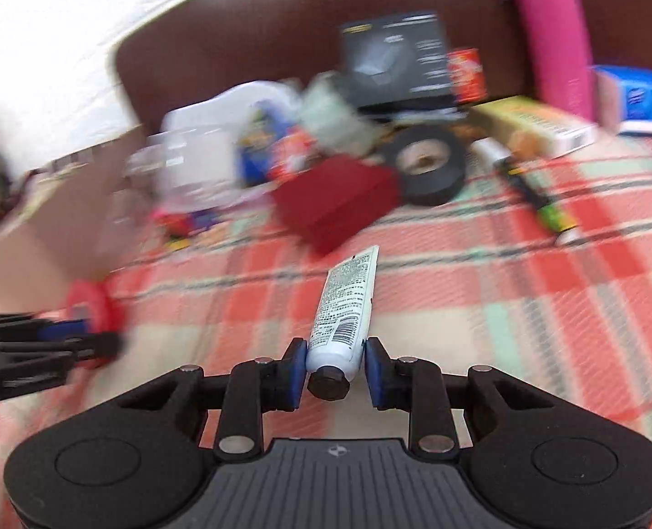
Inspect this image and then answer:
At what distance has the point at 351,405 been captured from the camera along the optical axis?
0.156 meters

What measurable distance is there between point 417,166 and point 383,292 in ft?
0.391

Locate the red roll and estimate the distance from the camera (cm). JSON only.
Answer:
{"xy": [87, 304], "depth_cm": 22.8}

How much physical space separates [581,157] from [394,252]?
0.663 feet

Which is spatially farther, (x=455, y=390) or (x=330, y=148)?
(x=330, y=148)

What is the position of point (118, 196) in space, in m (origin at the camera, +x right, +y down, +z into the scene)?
(-0.243, -0.079, 0.339)

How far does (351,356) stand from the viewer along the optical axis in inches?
4.98

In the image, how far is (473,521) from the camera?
0.034 meters

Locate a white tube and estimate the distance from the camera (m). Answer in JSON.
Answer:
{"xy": [346, 306], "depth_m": 0.148}

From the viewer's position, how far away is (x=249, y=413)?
0.068 m

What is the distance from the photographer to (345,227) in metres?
0.244

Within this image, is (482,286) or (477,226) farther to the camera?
(477,226)

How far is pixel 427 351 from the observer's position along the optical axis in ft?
0.543

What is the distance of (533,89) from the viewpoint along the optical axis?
30.5cm

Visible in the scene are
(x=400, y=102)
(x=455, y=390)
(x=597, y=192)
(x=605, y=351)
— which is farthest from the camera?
(x=400, y=102)

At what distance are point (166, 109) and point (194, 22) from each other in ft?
0.447

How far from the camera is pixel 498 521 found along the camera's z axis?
3.3 cm

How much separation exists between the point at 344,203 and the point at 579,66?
28.1 centimetres

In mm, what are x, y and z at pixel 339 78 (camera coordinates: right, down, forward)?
(12, -187, 306)
